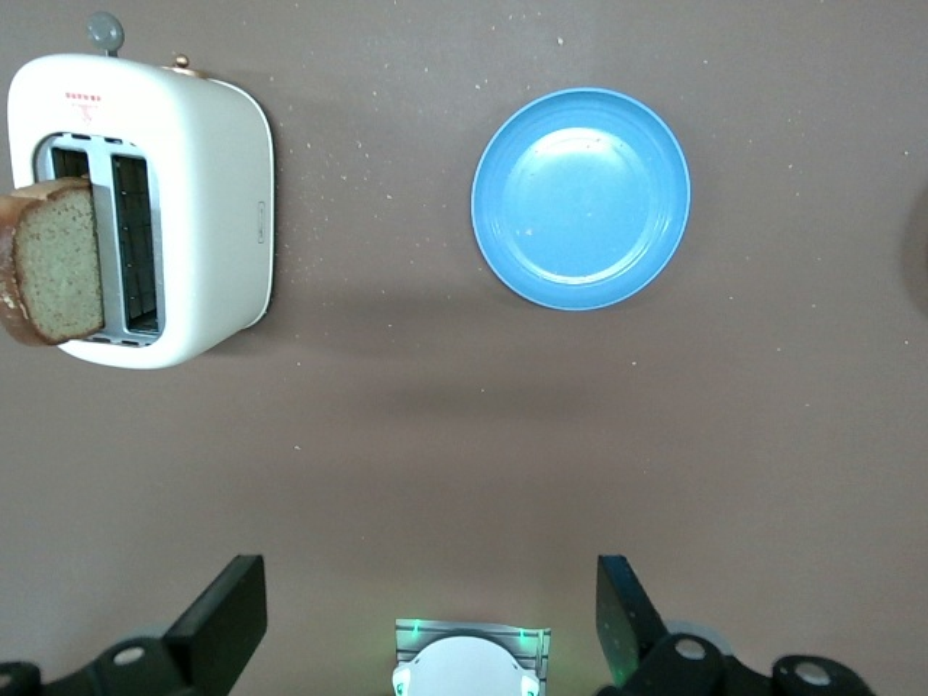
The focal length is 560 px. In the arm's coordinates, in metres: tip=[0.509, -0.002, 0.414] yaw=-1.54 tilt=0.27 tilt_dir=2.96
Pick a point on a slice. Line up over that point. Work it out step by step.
Slice: at (50, 260)
Spot straight below the gripper: (482, 270)
Error right in the image: about -0.276 m
Error up in the image: about 0.053 m
Image right, in the arm's axes = (cos(yaw), sin(yaw)) = (cos(-1.54), sin(-1.54)) = (0.031, -1.000)
Image up, in the arm's axes = (-sin(yaw), cos(yaw)) = (1.000, 0.031)
Move = error right * image right + error up * image up = -0.276 * (0.031, -1.000) + 0.053 * (1.000, 0.031) = (0.044, 0.278) m
New position = tip + move = (0.509, -0.002) + (0.044, 0.278) = (0.553, 0.276) m
Length of the move = sqrt(0.044^2 + 0.278^2) = 0.281 m
Already lined up (within 0.02 m)? 0.281 >= 0.02, so no
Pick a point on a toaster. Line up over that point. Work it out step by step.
Toaster: at (171, 145)
Spot straight below the gripper: (482, 270)
Error right in the image: about -0.206 m
Error up in the image: about 0.121 m
Image right, in the arm's axes = (cos(yaw), sin(yaw)) = (cos(-1.54), sin(-1.54)) = (0.031, -1.000)
Image up, in the arm's axes = (-sin(yaw), cos(yaw)) = (1.000, 0.031)
Move = error right * image right + error up * image up = -0.206 * (0.031, -1.000) + 0.121 * (1.000, 0.031) = (0.115, 0.210) m
New position = tip + move = (0.509, -0.002) + (0.115, 0.210) = (0.624, 0.208) m
Length of the move = sqrt(0.115^2 + 0.210^2) = 0.239 m
Already lined up (within 0.02 m)? 0.239 >= 0.02, so no
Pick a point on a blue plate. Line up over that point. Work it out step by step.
Blue plate: at (582, 181)
Spot straight below the gripper: (482, 270)
Error right in the image: about 0.094 m
Error up in the image: about 0.084 m
Image right, in the arm's axes = (cos(yaw), sin(yaw)) = (cos(-1.54), sin(-1.54)) = (0.031, -1.000)
Image up, in the arm's axes = (-sin(yaw), cos(yaw)) = (1.000, 0.031)
Move = error right * image right + error up * image up = 0.094 * (0.031, -1.000) + 0.084 * (1.000, 0.031) = (0.087, -0.091) m
New position = tip + move = (0.509, -0.002) + (0.087, -0.091) = (0.596, -0.093) m
Length of the move = sqrt(0.087^2 + (-0.091)^2) = 0.126 m
Already lined up (within 0.02 m)? 0.126 >= 0.02, so no
